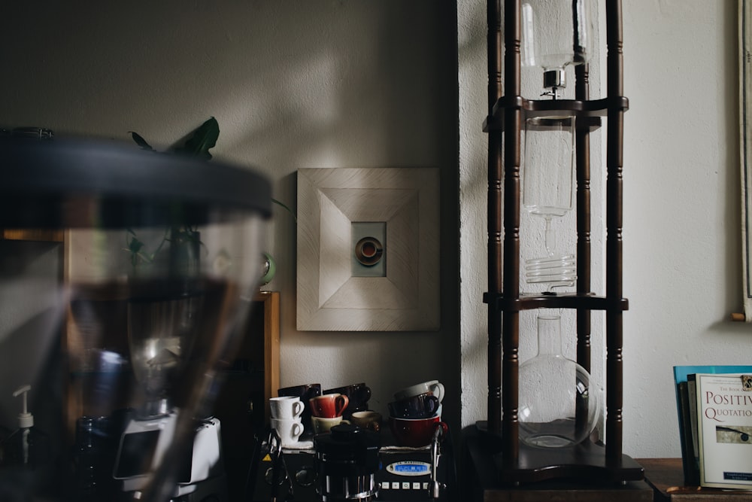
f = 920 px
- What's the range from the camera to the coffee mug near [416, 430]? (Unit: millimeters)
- 1867 mm.
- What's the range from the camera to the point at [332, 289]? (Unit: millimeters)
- 2160 mm.
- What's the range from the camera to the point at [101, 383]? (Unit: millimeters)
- 765 mm.
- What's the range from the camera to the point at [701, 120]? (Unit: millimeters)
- 2072 mm.
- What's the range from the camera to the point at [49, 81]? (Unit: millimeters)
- 2233 mm.
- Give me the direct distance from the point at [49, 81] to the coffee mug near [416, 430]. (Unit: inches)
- 48.2 in.
